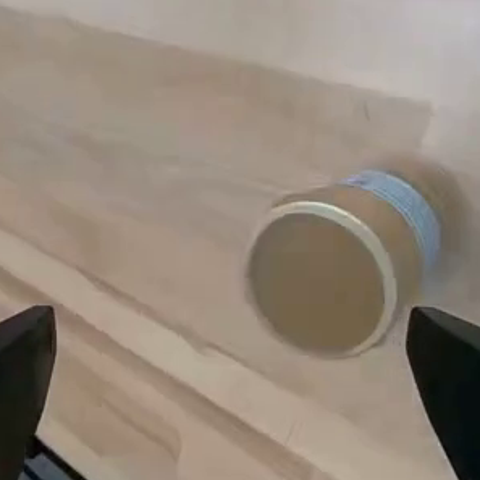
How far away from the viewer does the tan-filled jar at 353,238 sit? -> 7 inches
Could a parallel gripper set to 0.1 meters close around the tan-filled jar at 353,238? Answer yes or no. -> yes
